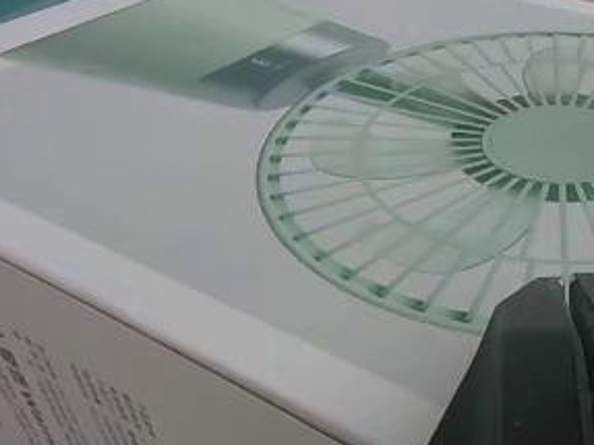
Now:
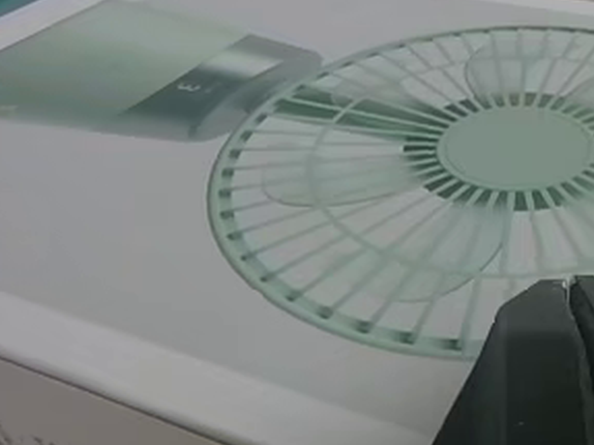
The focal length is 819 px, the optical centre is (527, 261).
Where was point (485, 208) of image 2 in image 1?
[518, 195]
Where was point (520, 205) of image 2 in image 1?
[552, 197]
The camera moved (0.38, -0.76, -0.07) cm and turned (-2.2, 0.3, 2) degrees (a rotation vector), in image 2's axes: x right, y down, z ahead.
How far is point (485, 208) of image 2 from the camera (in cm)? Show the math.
Same point in image 1: (518, 195)
Lens distortion: small
Without the rotation = (518, 195) rotated by (2.2, -0.3, -2) degrees = (511, 164)
Shift in y = 164 - 208 = -44 px
Pixels from centre = 164 - 261 = -97 px
Depth = (focal length * move down - pixels from centre * move ahead) / shift = (819 * (-0.76) - (-97) * (-0.07)) / (-44) = (-622.44 - 6.79) / (-44) = -629.23 / (-44) = 14.3 cm
